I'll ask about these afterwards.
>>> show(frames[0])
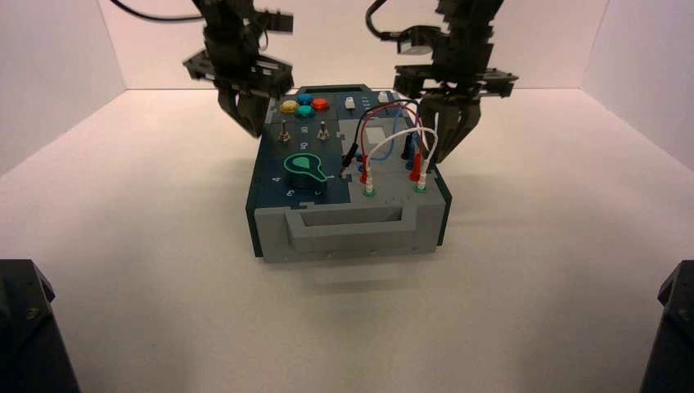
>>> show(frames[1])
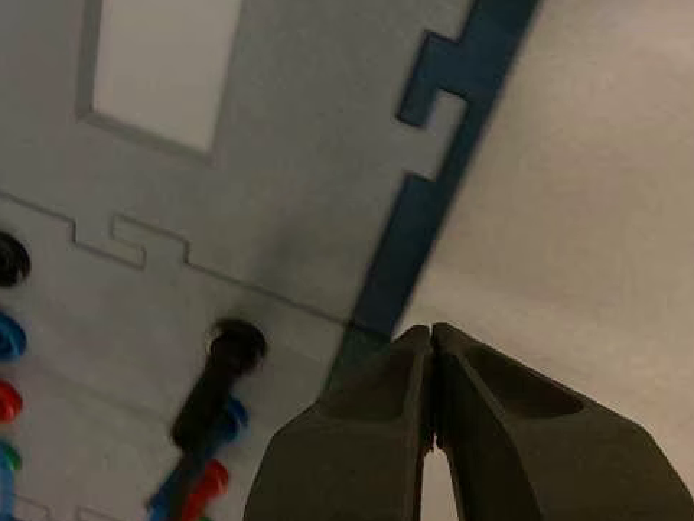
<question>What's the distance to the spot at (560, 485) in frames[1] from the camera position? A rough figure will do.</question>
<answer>71 millimeters</answer>
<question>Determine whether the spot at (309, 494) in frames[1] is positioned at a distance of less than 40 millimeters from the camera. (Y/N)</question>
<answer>N</answer>
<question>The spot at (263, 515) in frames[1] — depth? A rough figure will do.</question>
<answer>71 millimeters</answer>
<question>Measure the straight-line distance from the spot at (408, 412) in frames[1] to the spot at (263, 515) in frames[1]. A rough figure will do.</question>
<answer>28 millimeters</answer>
